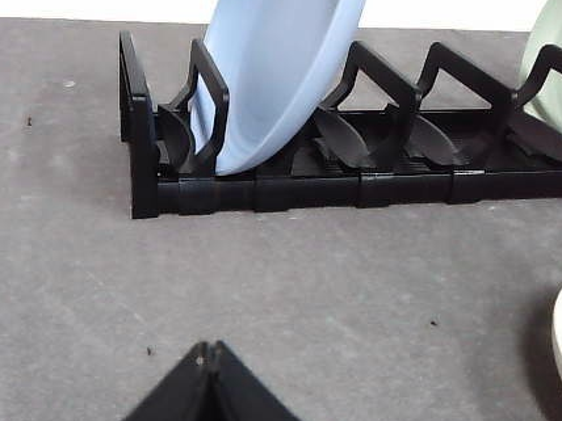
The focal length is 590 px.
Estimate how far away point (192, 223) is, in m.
0.37
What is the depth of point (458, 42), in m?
0.73
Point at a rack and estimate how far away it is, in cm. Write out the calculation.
Position in the image: (519, 147)
Edge pixels: (369, 47), (369, 206)
Span in pixels = 206 − 47 = 159 px
Physical span ≈ 11.6 cm
Distance from the camera = focal length × physical span / span in pixels = 590 × 11.6 / 159 = 43.0 cm
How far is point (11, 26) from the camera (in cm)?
64.4
